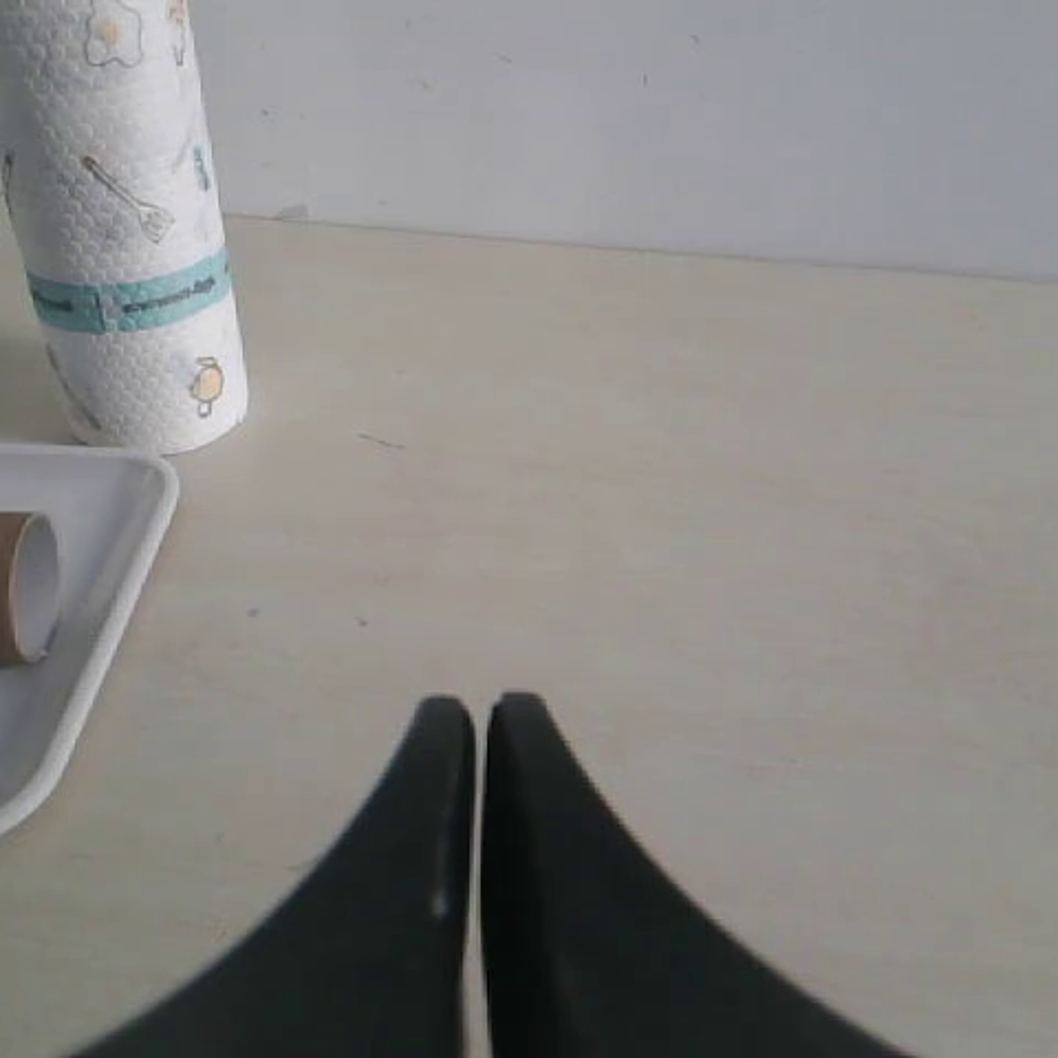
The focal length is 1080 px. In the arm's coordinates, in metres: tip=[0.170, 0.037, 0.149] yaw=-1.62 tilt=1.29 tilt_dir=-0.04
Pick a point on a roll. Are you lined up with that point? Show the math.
Roll: pixel (120, 219)
Spot straight below the gripper: below the image
Offset right in the image ≈ -0.136 m
Offset up in the image ≈ 0.309 m
Image right, in the arm's axes = (cos(yaw), sin(yaw)) = (cos(-1.62), sin(-1.62)) = (-0.049, -0.999)
Image up, in the arm's axes = (-sin(yaw), cos(yaw)) = (0.999, -0.049)
Move = offset right × image right + offset up × image up = -0.136 × (-0.049, -0.999) + 0.309 × (0.999, -0.049) = (0.315, 0.121) m
Goal = tip + move = (0.170, 0.037) + (0.315, 0.121) = (0.485, 0.158) m
Length of the move = √(0.315² + 0.121²) = 0.337 m
Lined up (within 0.02 m)? 0.337 ≥ 0.02, so no
